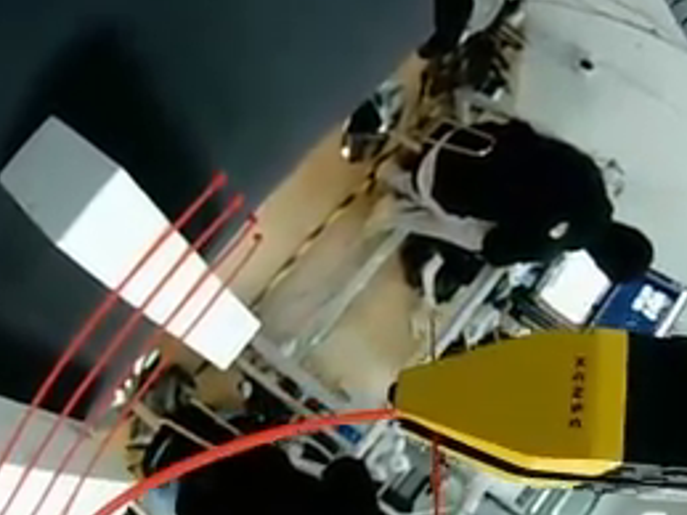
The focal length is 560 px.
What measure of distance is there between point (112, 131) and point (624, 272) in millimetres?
1793

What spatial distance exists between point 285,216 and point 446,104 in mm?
1003

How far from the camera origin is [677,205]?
2.891m

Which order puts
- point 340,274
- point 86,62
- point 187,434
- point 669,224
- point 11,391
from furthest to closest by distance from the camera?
1. point 669,224
2. point 340,274
3. point 187,434
4. point 11,391
5. point 86,62

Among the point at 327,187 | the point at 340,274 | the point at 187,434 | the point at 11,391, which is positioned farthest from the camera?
the point at 340,274

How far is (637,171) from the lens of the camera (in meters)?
2.952

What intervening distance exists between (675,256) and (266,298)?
2653mm

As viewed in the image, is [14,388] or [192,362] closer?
[14,388]

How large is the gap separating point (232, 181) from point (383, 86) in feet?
5.690

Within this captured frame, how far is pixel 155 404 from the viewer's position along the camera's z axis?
6.053ft

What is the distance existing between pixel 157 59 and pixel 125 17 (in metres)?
0.054

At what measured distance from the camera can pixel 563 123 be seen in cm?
311.4

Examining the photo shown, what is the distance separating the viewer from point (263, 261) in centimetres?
220.7

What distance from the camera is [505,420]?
0.099m

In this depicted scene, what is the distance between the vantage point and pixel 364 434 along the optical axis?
1.890m

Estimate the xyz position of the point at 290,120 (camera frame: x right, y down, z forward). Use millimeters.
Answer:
(-61, -151, 605)

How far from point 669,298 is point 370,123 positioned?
1.549 m

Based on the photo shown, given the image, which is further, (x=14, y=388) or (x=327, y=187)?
(x=327, y=187)

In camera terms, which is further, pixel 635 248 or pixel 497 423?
pixel 635 248

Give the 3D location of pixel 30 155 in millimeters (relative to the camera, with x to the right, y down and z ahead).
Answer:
(-227, -83, 356)

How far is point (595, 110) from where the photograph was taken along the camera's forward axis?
111.13 inches

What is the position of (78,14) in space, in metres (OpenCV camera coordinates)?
(-0.193, -0.180, 0.342)

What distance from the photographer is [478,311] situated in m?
2.046
